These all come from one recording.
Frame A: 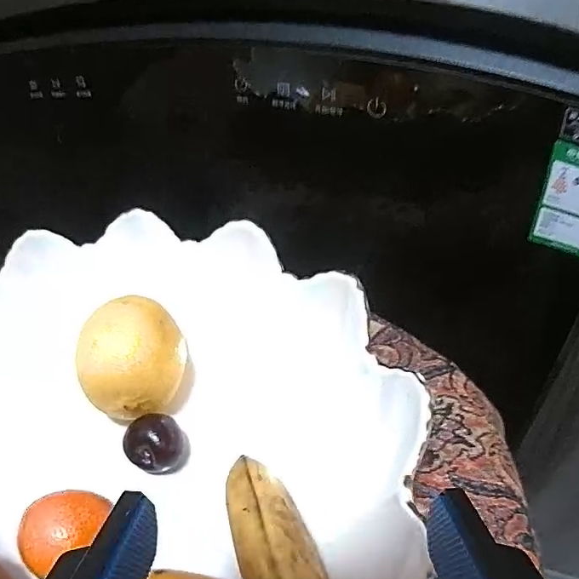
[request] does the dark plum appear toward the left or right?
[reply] left
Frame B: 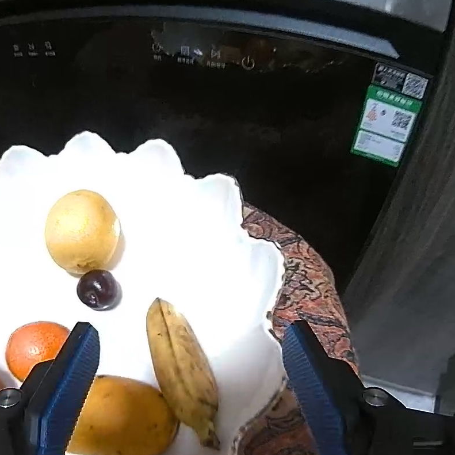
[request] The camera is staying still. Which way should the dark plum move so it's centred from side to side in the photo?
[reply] right
